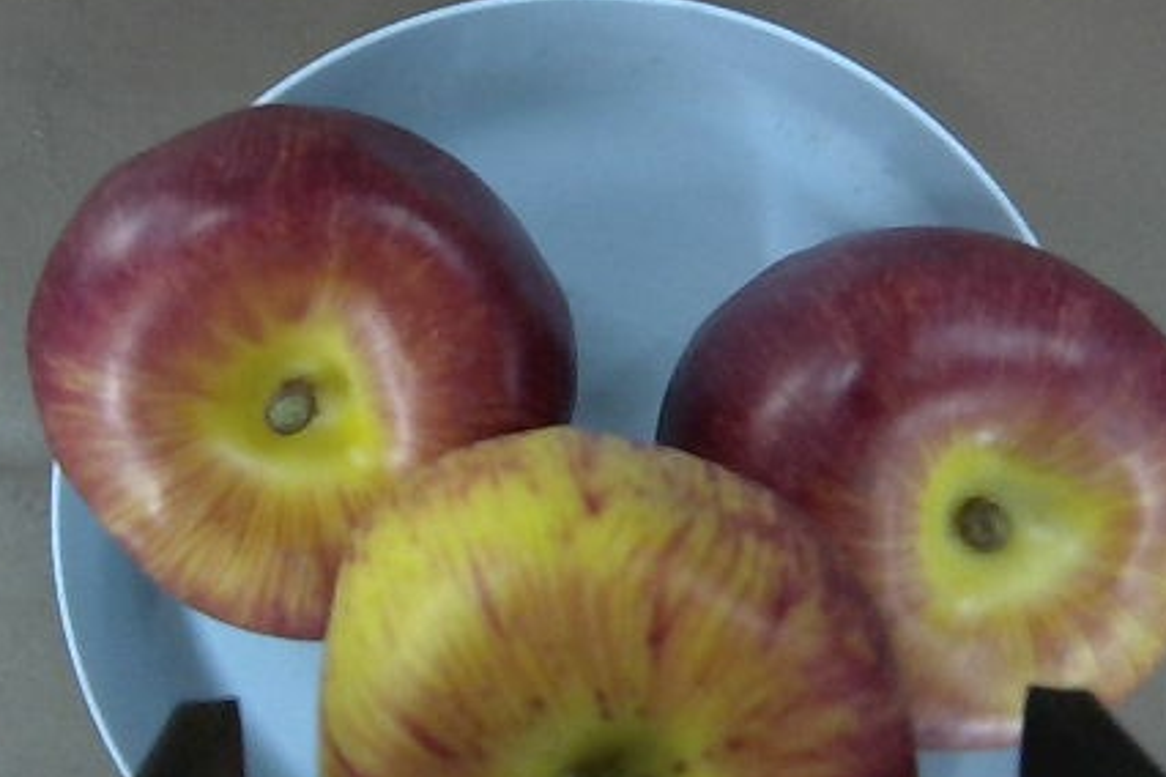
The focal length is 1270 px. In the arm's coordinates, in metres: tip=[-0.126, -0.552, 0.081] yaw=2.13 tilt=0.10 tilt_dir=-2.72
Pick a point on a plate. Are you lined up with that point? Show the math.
Plate: pixel (674, 143)
Spot straight below the gripper: (625, 726)
Offset right in the picture ≈ 0.017 m
Offset up in the picture ≈ 0.079 m
Picture right, in the arm's axes = (cos(yaw), sin(yaw)) = (cos(2.13), sin(2.13)) = (-0.531, 0.848)
Picture up, in the arm's axes = (-sin(yaw), cos(yaw)) = (-0.848, -0.531)
Move = offset right × picture right + offset up × picture up = 0.017 × (-0.531, 0.848) + 0.079 × (-0.848, -0.531) = (-0.076, -0.028) m
Target = tip + move = (-0.126, -0.552) + (-0.076, -0.028) = (-0.202, -0.580) m
Length of the move = √((-0.076)² + (-0.028)²) = 0.081 m
Lined up (within 0.02 m)? 0.081 ≥ 0.02, so no
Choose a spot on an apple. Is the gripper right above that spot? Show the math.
Apple: pixel (291, 305)
Spot straight below the gripper: (625, 726)
Offset right in the picture ≈ -0.042 m
Offset up in the picture ≈ 0.053 m
Picture right, in the arm's axes = (cos(yaw), sin(yaw)) = (cos(2.13), sin(2.13)) = (-0.531, 0.848)
Picture up, in the arm's axes = (-sin(yaw), cos(yaw)) = (-0.848, -0.531)
Move = offset right × picture right + offset up × picture up = -0.042 × (-0.531, 0.848) + 0.053 × (-0.848, -0.531) = (-0.023, -0.064) m
Target = tip + move = (-0.126, -0.552) + (-0.023, -0.064) = (-0.149, -0.616) m
Length of the move = √((-0.023)² + (-0.064)²) = 0.068 m
Lined up (within 0.02 m)? 0.068 ≥ 0.02, so no
